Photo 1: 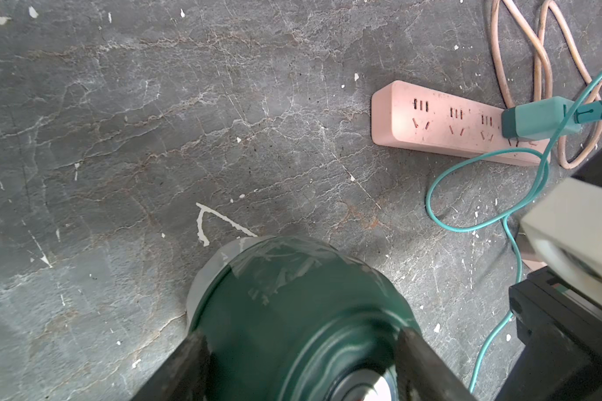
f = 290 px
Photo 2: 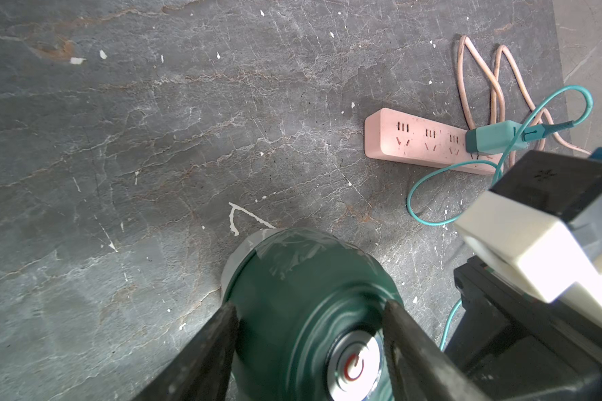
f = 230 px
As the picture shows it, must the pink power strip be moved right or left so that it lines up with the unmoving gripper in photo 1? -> left
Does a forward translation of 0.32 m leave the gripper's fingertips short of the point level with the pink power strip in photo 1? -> No
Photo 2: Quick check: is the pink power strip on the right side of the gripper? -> Yes
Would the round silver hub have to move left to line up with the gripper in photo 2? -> Yes
